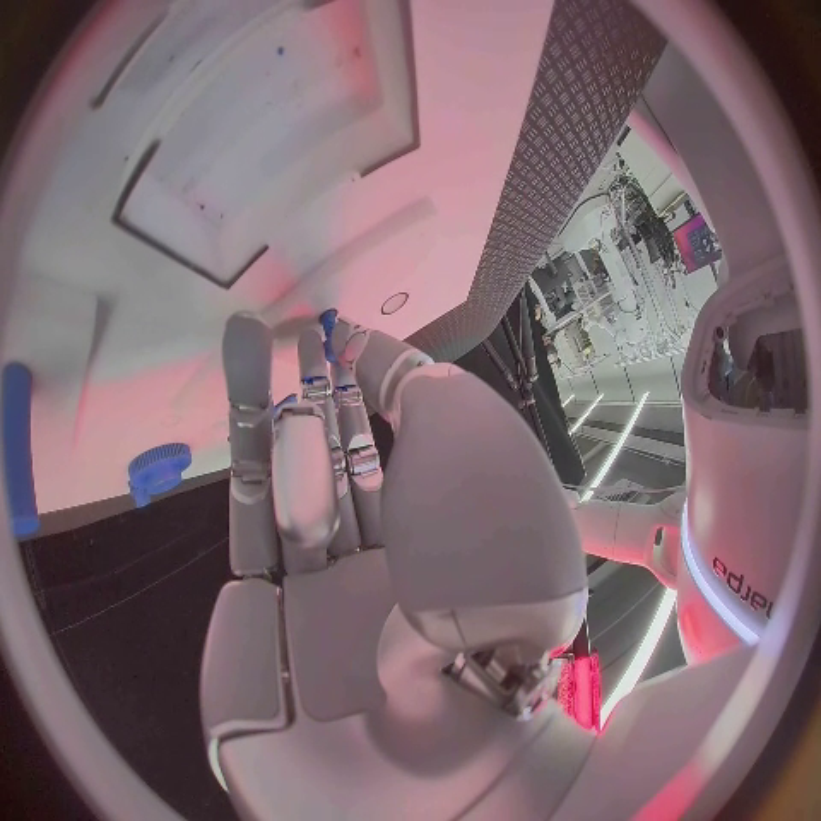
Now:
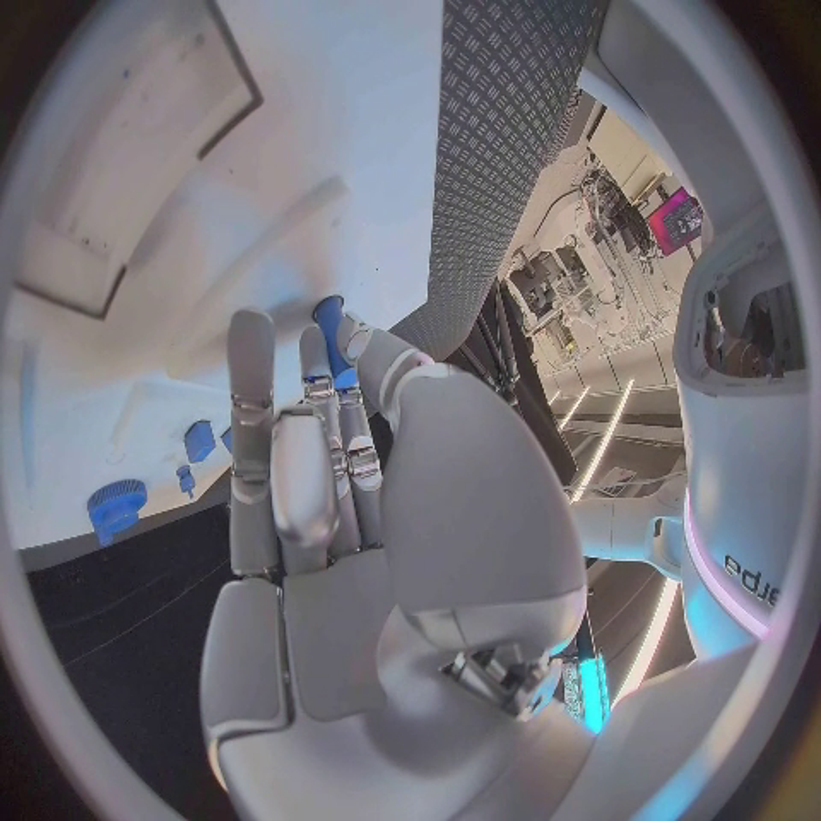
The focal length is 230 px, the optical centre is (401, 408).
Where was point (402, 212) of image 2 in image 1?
[467, 228]
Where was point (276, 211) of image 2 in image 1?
[379, 219]
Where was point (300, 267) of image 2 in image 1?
[382, 266]
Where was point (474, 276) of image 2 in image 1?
[510, 276]
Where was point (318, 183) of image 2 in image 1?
[415, 201]
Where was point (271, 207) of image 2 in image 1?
[376, 215]
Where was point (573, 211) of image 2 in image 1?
[599, 214]
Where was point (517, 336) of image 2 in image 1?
[537, 335]
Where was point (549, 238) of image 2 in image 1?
[574, 239]
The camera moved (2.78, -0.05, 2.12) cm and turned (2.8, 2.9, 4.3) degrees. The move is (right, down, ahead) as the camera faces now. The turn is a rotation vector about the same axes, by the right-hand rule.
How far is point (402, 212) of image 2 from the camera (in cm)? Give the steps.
In image 1: (467, 228)
Lens distortion: too large to triangulate
Estimated depth ≈ 11.0 cm
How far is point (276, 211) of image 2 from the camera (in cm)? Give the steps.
In image 1: (379, 219)
Lens distortion: too large to triangulate
Estimated depth ≈ 6.5 cm
